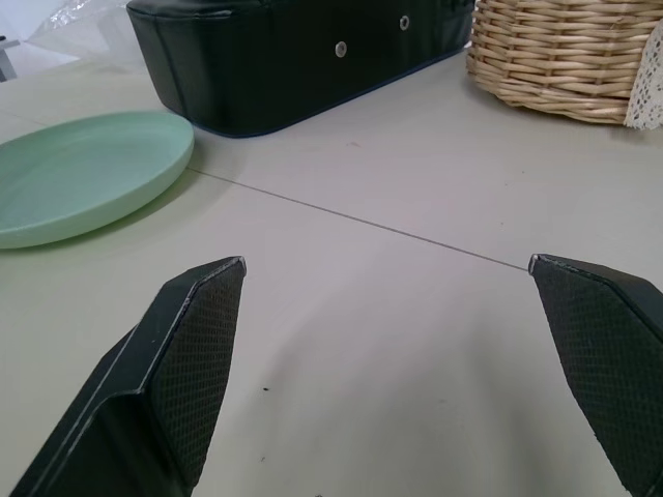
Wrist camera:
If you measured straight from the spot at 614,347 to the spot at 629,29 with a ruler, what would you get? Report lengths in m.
0.290 meters.

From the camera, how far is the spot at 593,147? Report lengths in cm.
27.7 centimeters.

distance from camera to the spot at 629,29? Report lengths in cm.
26.5 centimeters.

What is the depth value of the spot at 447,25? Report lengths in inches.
18.0 inches.

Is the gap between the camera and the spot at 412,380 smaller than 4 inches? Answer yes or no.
No.

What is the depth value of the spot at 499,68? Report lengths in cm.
31.7 centimeters.

